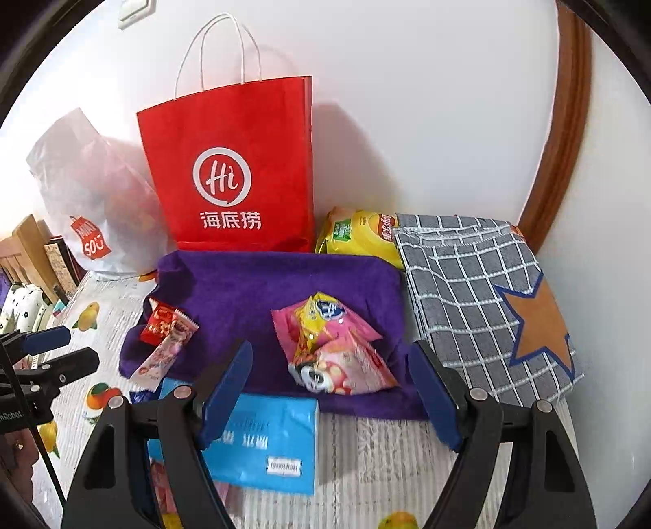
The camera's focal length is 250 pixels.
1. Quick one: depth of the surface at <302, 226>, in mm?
329
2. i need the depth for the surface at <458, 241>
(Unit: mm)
366
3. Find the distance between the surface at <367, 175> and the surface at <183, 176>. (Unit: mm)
292
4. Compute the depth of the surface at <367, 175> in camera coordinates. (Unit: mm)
402
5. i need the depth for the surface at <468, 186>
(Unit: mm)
405
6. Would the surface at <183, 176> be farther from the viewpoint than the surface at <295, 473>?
yes
